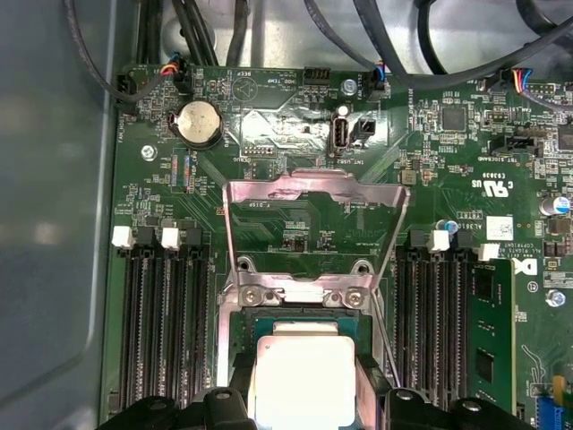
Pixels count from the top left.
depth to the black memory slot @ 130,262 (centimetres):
16.0
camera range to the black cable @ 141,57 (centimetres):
18.2
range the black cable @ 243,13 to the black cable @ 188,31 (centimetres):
3.1
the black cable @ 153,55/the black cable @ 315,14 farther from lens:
black cable @ 153,55
